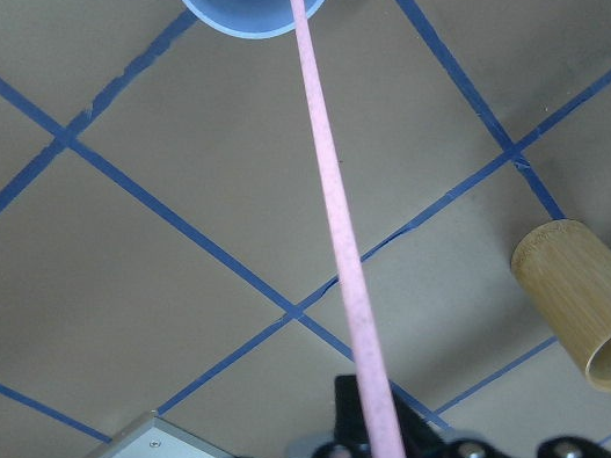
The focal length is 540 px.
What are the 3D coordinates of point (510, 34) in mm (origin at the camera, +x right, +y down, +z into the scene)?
(149, -142, 382)

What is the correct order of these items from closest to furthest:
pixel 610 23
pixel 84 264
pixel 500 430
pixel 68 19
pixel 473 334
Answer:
1. pixel 68 19
2. pixel 610 23
3. pixel 84 264
4. pixel 473 334
5. pixel 500 430

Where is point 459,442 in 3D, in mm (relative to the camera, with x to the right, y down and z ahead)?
(34, 46, 117)

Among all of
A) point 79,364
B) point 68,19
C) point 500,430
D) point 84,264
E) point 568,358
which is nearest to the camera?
point 68,19

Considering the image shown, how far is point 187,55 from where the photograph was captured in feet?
1.20

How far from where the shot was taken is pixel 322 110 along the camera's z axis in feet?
0.60

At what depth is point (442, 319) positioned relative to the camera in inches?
21.12

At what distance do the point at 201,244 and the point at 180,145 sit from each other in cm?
9.0

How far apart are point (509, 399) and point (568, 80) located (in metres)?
0.38

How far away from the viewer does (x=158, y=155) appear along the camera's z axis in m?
0.40

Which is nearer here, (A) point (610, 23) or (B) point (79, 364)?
(A) point (610, 23)

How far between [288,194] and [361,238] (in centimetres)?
8.0

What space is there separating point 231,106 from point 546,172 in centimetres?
27.1

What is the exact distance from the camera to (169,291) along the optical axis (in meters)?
0.47

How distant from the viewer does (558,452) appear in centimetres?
10.8

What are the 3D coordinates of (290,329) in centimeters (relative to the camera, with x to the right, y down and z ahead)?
(-1.4, 9.6, 51.8)

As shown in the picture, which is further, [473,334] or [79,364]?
[473,334]

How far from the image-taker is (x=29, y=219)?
0.42 meters

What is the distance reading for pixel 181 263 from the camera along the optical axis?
1.506 ft

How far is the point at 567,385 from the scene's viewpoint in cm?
62.3

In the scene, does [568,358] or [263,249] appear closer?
[263,249]

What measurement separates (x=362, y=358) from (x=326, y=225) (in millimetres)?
326

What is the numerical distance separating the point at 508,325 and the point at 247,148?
0.33 metres
